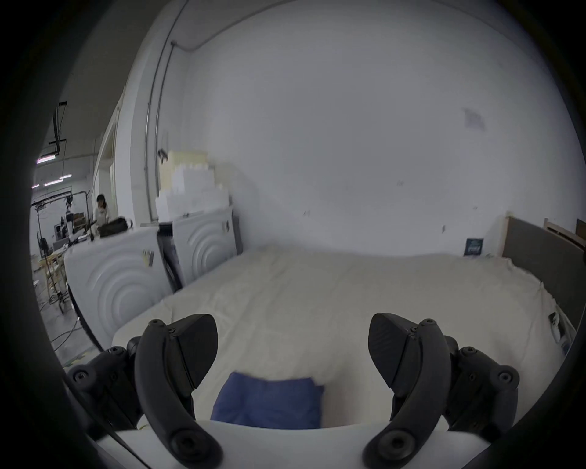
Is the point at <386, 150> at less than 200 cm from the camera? yep
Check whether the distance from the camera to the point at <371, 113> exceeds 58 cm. yep
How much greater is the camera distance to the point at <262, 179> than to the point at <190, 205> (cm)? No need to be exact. Close to 31 cm.
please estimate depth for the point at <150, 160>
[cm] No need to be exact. The point at <150, 160> sits about 125 cm away.
